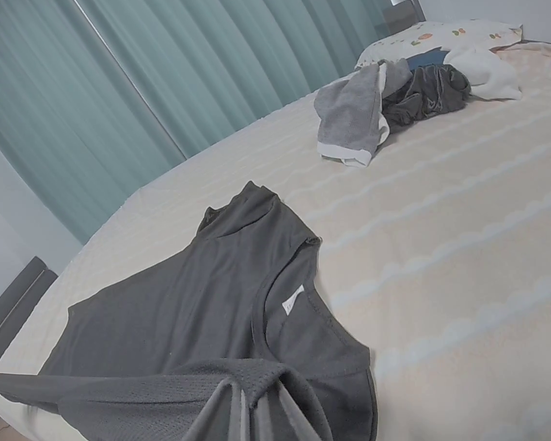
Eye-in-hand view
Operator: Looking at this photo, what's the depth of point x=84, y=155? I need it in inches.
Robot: 68.1
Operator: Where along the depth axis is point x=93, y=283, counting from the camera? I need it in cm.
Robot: 58.2
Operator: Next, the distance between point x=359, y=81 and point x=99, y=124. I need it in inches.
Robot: 77.5
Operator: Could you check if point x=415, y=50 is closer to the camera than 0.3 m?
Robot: no
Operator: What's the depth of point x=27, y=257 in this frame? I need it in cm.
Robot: 164.1
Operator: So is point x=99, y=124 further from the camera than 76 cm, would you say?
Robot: yes
